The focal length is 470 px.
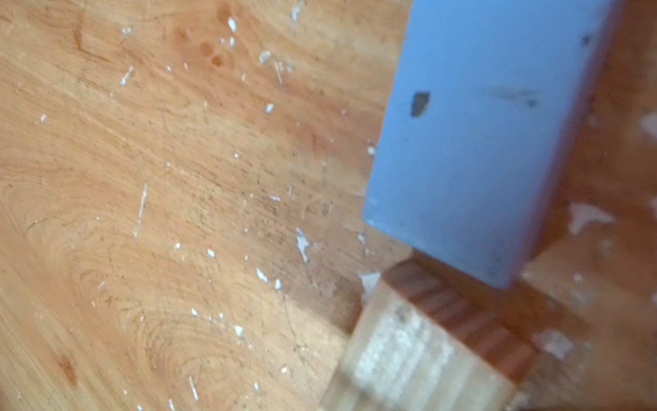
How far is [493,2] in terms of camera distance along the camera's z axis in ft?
0.241

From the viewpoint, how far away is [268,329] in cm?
13.3

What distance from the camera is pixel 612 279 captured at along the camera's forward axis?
0.085m

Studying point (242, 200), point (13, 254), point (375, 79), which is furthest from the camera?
point (13, 254)

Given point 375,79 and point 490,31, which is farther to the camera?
point 375,79

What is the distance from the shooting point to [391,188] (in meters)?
0.087

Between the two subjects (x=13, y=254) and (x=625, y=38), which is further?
(x=13, y=254)

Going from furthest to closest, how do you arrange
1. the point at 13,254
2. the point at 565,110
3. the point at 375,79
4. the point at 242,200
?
the point at 13,254, the point at 242,200, the point at 375,79, the point at 565,110

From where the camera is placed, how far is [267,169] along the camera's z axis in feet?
0.408

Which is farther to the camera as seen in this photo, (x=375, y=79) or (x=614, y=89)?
(x=375, y=79)

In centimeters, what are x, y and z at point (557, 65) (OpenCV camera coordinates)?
(3.3, -1.9, 7.0)

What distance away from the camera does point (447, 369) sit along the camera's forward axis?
0.084 m

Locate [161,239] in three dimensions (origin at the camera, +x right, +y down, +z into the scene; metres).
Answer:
(-0.058, 0.011, 0.156)

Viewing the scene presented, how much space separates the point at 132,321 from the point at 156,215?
4.6 centimetres

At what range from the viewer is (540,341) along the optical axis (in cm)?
9.3

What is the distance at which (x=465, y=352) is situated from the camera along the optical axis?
8.3 cm

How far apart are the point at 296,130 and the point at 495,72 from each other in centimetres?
5.4

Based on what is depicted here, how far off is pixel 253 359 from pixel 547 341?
3.20 inches

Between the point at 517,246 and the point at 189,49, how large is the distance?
103 millimetres

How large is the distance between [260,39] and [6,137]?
17.1 centimetres

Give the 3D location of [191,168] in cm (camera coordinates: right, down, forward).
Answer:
(-4.3, -1.1, 14.2)

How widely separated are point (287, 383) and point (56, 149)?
5.39 inches

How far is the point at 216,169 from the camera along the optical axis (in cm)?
13.6
